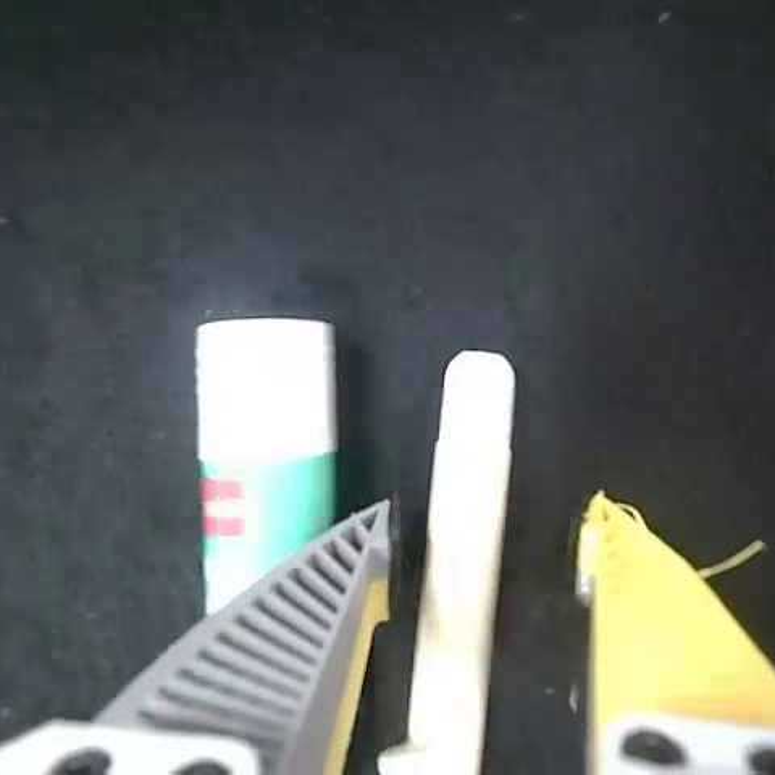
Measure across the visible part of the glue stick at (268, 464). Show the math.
True span ≈ 2.1 cm
Opposite edges: (201, 466), (335, 463)
Span in pixels = √((335 − 201)² + (466 − 463)²) = 134 px
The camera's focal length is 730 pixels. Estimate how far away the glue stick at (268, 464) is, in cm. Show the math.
Depth = focal length × true span / span in pixels = 730 × 2.1 / 134 = 11.4 cm
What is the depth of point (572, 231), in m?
0.123
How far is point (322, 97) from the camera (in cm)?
12.4
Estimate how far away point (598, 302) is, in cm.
12.4
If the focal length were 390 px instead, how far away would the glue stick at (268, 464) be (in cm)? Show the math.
Depth = focal length × true span / span in pixels = 390 × 2.1 / 134 = 6.1 cm
